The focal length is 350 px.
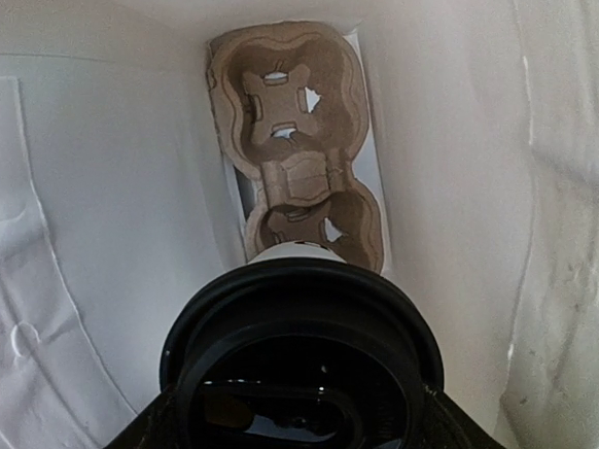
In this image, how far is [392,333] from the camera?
0.284 ft

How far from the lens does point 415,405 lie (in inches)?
3.15

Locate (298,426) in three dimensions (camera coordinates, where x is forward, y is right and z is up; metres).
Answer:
(0.083, 0.000, -0.054)

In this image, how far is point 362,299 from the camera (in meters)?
0.091

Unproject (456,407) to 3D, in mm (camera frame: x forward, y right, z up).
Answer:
(74, 40, -46)

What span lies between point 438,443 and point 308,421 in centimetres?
3.5

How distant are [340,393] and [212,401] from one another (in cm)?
3.3

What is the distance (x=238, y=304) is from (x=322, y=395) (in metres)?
0.032

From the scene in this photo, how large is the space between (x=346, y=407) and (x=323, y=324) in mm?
24

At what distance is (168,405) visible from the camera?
0.078m

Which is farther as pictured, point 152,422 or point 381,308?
point 381,308

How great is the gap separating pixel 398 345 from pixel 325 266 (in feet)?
0.093

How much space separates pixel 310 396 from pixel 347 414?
0.038 ft

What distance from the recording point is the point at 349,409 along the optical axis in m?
0.079

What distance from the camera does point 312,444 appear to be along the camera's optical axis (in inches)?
3.30

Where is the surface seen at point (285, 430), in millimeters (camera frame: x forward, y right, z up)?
(84, -4, -56)

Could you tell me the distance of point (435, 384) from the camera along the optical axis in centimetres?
8.9

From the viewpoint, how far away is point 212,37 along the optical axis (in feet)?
0.798

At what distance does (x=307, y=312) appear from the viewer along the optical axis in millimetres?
81
